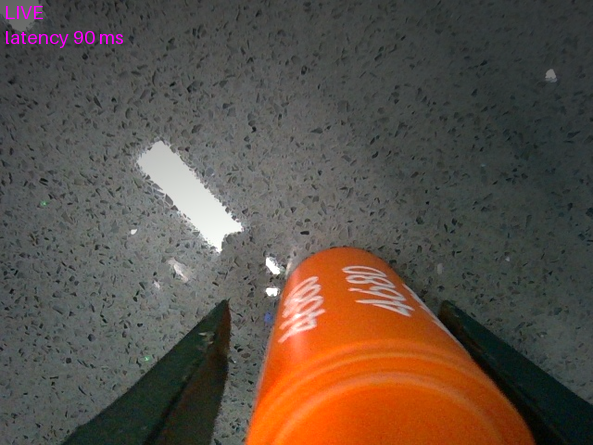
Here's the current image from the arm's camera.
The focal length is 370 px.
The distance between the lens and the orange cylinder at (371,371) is 55 millimeters.
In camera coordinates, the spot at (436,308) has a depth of 130 millimeters.
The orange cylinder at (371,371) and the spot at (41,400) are 145 millimeters apart.
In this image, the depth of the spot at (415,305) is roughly 82 millimeters.
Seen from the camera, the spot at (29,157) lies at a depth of 127 millimeters.
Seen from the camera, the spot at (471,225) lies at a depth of 126 millimeters.
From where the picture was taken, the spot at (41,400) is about 139 millimeters away.
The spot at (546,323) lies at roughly 130 millimeters from the camera.
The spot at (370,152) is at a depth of 124 millimeters.
